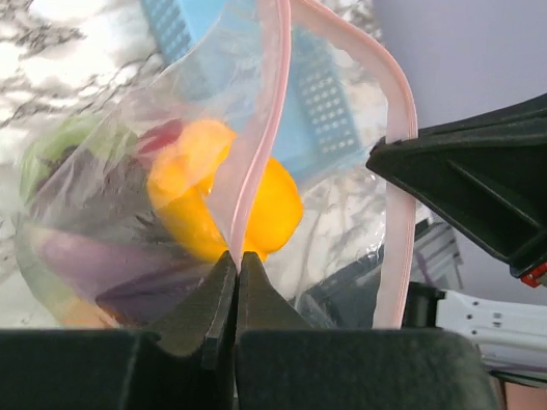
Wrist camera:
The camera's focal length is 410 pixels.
distance from camera to the surface at (473,269): 0.827 m
further back: the surface at (419,141) or the surface at (363,190): the surface at (363,190)
range to the surface at (257,297): 0.097 m
closer: the surface at (15,208) or the surface at (360,375): the surface at (360,375)
